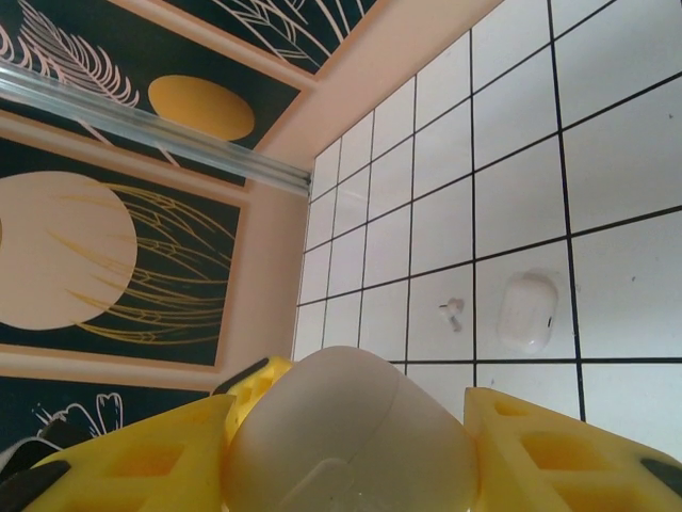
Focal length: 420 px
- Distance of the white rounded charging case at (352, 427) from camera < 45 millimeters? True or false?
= False.
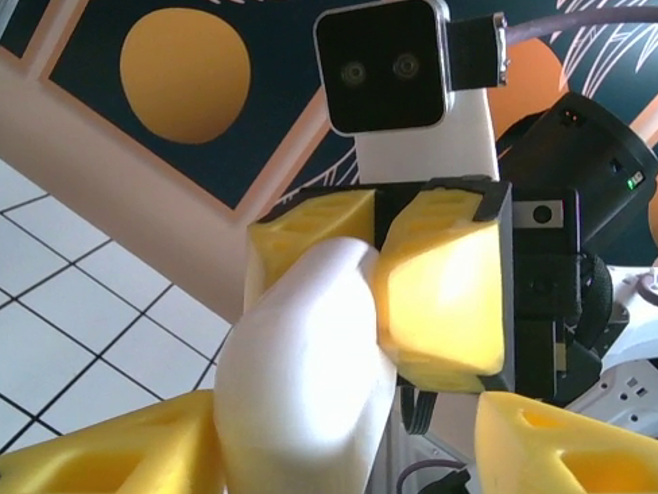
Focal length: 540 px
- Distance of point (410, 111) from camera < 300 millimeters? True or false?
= True.
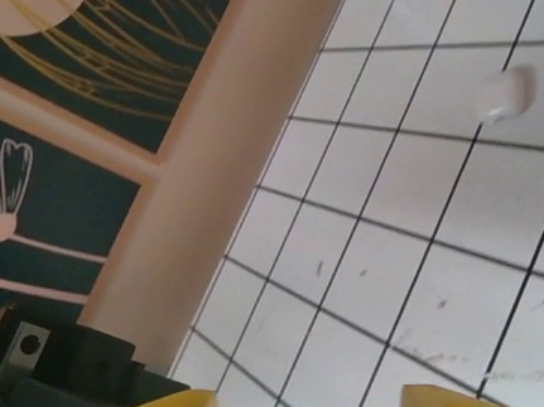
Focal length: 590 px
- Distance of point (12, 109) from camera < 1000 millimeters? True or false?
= True.
